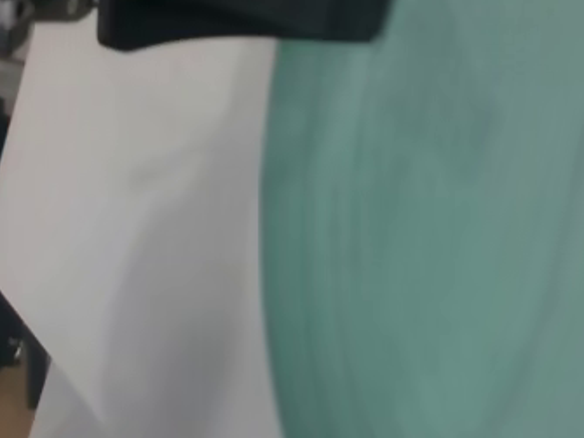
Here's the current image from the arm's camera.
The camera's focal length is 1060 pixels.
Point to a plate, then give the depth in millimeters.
column 572, row 264, 343 millimeters
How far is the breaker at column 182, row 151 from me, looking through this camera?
No breaker in this image.
